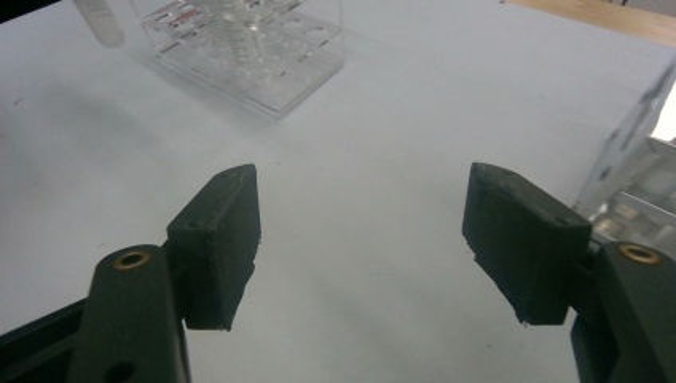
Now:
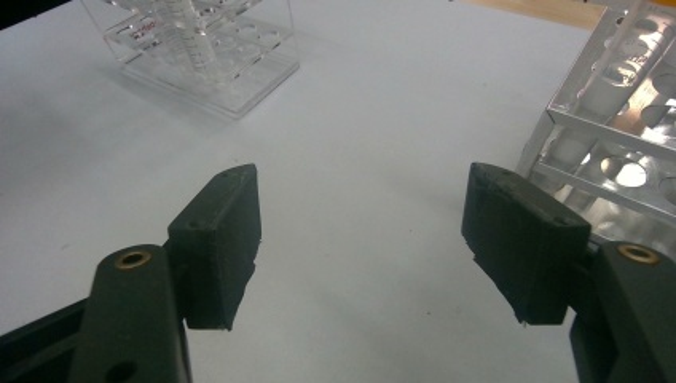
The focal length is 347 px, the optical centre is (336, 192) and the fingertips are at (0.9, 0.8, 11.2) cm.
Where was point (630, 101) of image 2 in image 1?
out of view
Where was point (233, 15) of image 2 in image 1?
[285, 10]
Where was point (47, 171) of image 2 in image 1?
[81, 163]
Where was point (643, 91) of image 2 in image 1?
out of view
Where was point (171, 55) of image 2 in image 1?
[212, 46]
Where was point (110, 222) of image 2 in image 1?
[147, 221]
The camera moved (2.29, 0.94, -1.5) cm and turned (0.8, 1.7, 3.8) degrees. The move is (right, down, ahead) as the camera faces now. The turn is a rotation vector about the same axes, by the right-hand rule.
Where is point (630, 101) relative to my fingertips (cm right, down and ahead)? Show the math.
Same point in image 1: out of view, so can't triangulate
Depth by eye ≈ 14.3 cm
Right of the camera = (x − centre x) × depth ÷ focal length = (630 − 336) × 14.3 ÷ 347 = 12.1 cm
Down from the camera = (y − centre y) × depth ÷ focal length = (101 − 192) × 14.3 ÷ 347 = -3.8 cm
From the fingertips = (right, down, depth) − fingertips = (12.1, -3.8, 14.3) − (0.9, 0.8, 11.2) = (11.2, -4.6, 3.1) cm
Would closing now pinch that exact spot? no
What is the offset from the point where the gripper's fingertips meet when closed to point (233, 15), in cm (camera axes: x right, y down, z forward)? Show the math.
Same point in image 1: (285, 10)
Lens distortion: small
Without the rotation = (285, 10) rotated by (-0.8, -1.7, -3.8) degrees = (263, 19)
Disparity in x = 263 − 233 = 30 px
Pixels from centre = 263 − 336 = -73 px
Depth = (focal length × move right − pixels from centre × move ahead) ÷ disparity = (347 × 2.29 − (-73) × (-1.5)) ÷ 30 = (794.63 − 109.5) ÷ 30 = 685.13 ÷ 30 = 22.8 cm
Right of the camera ≈ -6.8 cm
Down from the camera ≈ -11.8 cm
From the fingertips = (right, down, depth) − fingertips = (-6.8, -11.8, 22.8) − (0.9, 0.8, 11.2) = (-7.7, -12.6, 11.6) cm
Would closing now pinch that exact spot? no
